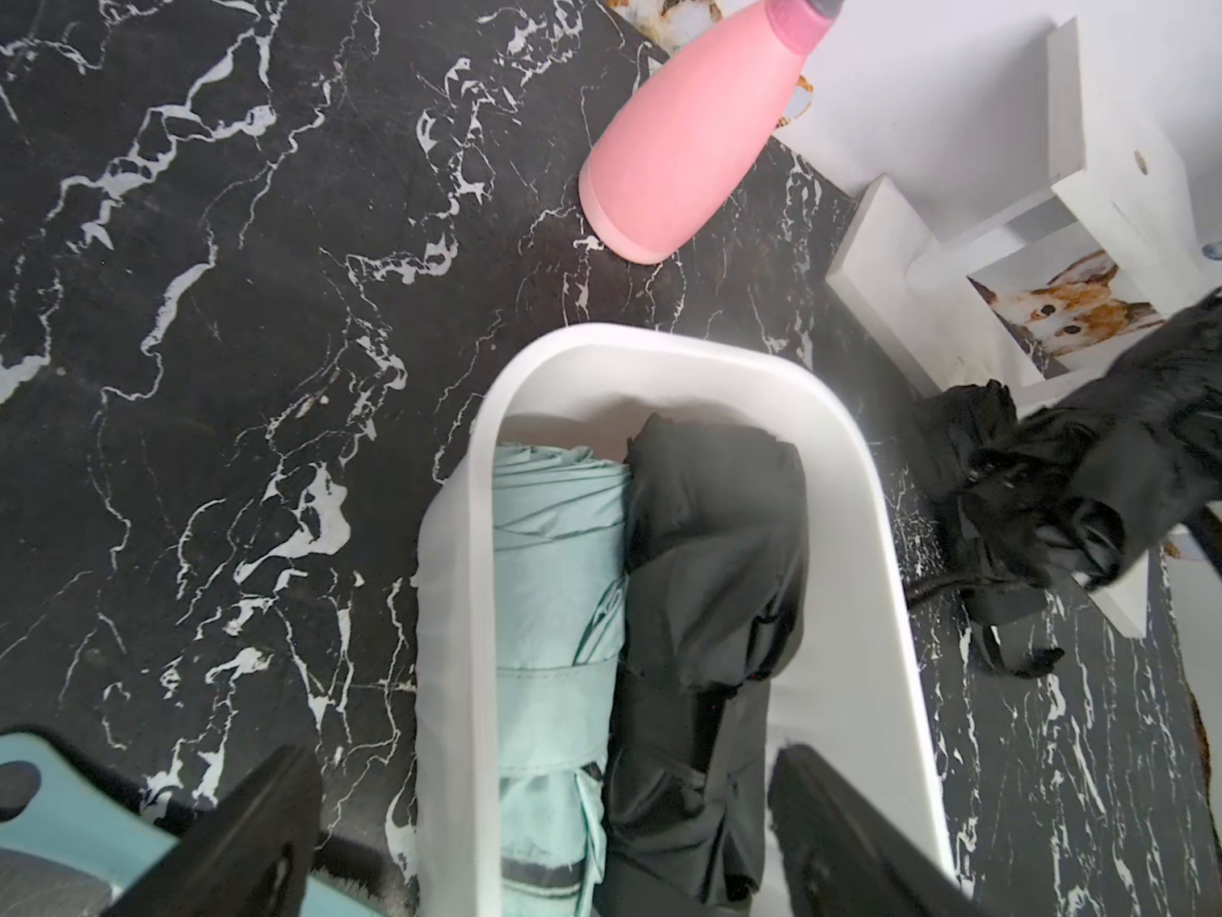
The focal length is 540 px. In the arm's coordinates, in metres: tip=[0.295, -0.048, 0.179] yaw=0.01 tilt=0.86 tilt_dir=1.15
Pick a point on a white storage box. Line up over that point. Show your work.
White storage box: at (579, 389)
Going straight down, the gripper lands at: (488, 743)
Gap right in the image ≈ 0.036 m
Gap up in the image ≈ 0.097 m
Image right, in the arm's axes = (cos(yaw), sin(yaw)) = (cos(0.01), sin(0.01)) = (1.000, 0.010)
Image up, in the arm's axes = (-sin(yaw), cos(yaw)) = (-0.010, 1.000)
Move = gap right * image right + gap up * image up = 0.036 * (1.000, 0.010) + 0.097 * (-0.010, 1.000) = (0.035, 0.097) m
New position = tip + move = (0.295, -0.048) + (0.035, 0.097) = (0.330, 0.049) m
Length of the move = sqrt(0.035^2 + 0.097^2) = 0.103 m
Lined up to begin with (within 0.02 m)? 0.103 >= 0.02, so no
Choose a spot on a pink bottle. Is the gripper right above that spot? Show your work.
Pink bottle: at (682, 144)
Going straight down, the gripper lands at: (488, 743)
Gap right in the image ≈ 0.116 m
Gap up in the image ≈ 0.257 m
Image right, in the arm's axes = (cos(yaw), sin(yaw)) = (cos(0.01), sin(0.01)) = (1.000, 0.010)
Image up, in the arm's axes = (-sin(yaw), cos(yaw)) = (-0.010, 1.000)
Move = gap right * image right + gap up * image up = 0.116 * (1.000, 0.010) + 0.257 * (-0.010, 1.000) = (0.113, 0.258) m
New position = tip + move = (0.295, -0.048) + (0.113, 0.258) = (0.408, 0.210) m
Length of the move = sqrt(0.113^2 + 0.258^2) = 0.282 m
Lined up (within 0.02 m)? 0.282 >= 0.02, so no
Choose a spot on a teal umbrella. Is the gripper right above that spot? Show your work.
Teal umbrella: at (558, 494)
Going straight down, the gripper lands at: (488, 743)
Gap right in the image ≈ 0.032 m
Gap up in the image ≈ 0.064 m
Image right, in the arm's axes = (cos(yaw), sin(yaw)) = (cos(0.01), sin(0.01)) = (1.000, 0.010)
Image up, in the arm's axes = (-sin(yaw), cos(yaw)) = (-0.010, 1.000)
Move = gap right * image right + gap up * image up = 0.032 * (1.000, 0.010) + 0.064 * (-0.010, 1.000) = (0.031, 0.064) m
New position = tip + move = (0.295, -0.048) + (0.031, 0.064) = (0.326, 0.016) m
Length of the move = sqrt(0.031^2 + 0.064^2) = 0.071 m
Lined up (within 0.02 m)? 0.071 >= 0.02, so no
